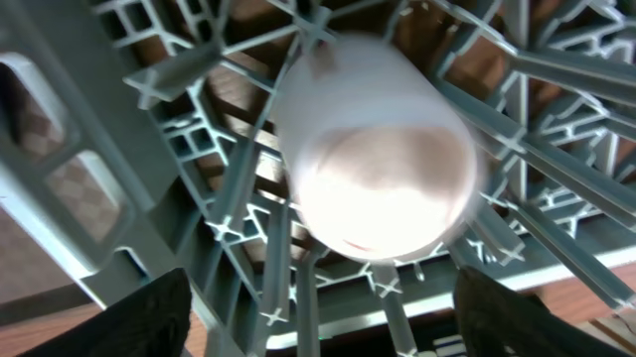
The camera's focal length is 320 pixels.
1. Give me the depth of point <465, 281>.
8.8 centimeters.
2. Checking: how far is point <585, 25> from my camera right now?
16.8 centimeters.
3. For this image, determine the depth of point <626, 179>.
21.3 centimeters.
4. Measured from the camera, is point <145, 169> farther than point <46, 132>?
No.
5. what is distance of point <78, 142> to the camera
12.5 centimeters.
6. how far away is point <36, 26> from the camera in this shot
12.0 centimeters.
